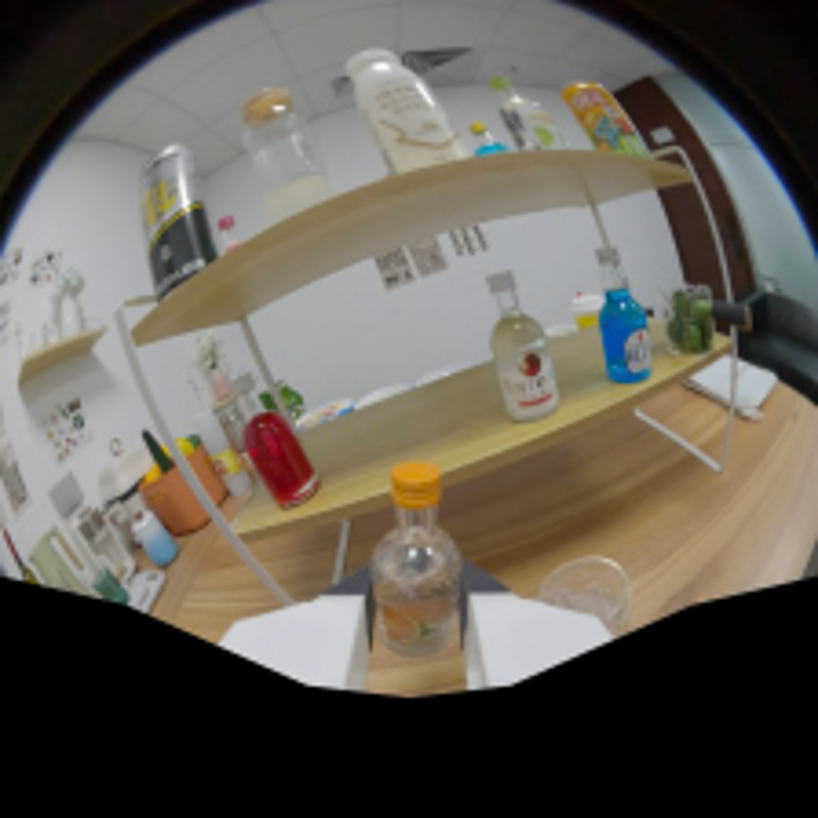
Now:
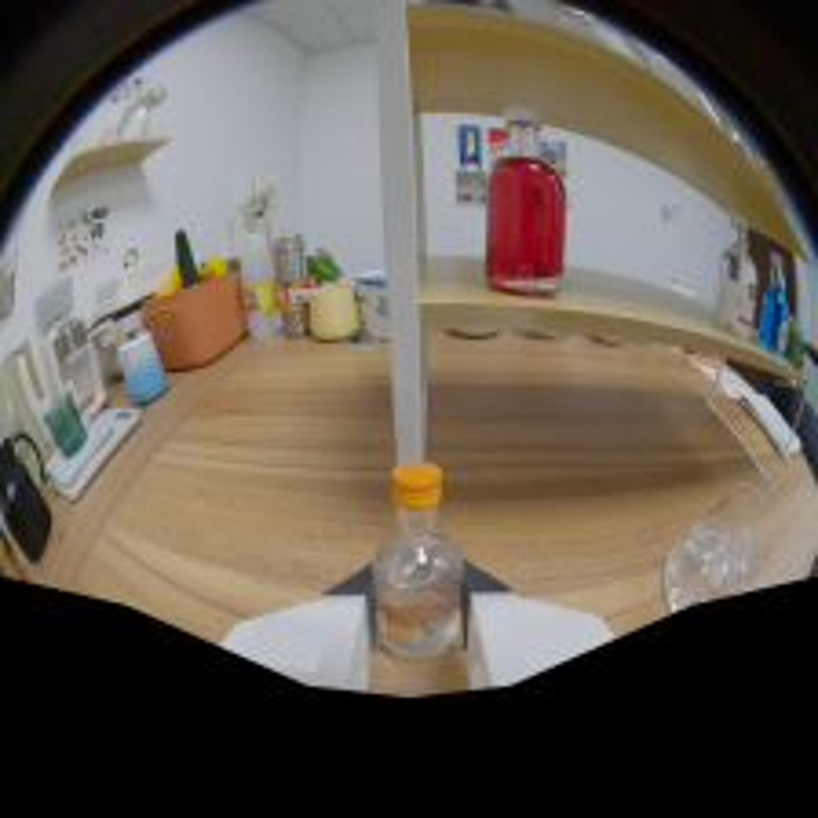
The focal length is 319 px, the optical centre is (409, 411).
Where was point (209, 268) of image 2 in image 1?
[179, 451]
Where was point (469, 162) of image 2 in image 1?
hidden
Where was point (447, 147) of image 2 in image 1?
hidden
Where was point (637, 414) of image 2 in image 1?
[536, 474]
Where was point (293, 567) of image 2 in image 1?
hidden
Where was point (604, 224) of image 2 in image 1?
[526, 246]
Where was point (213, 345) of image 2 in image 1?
[203, 510]
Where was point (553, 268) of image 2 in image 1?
[298, 483]
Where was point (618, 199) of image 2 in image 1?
[530, 213]
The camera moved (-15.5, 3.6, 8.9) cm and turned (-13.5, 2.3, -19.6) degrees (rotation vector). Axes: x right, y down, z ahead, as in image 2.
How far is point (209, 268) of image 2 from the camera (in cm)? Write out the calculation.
Same point in image 1: (179, 451)
Lens distortion: too large to triangulate
Depth by eye ~ 45.2 cm
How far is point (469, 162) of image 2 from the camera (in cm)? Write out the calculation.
Same point in image 1: hidden, so can't triangulate
Depth by eye ~ 140.5 cm
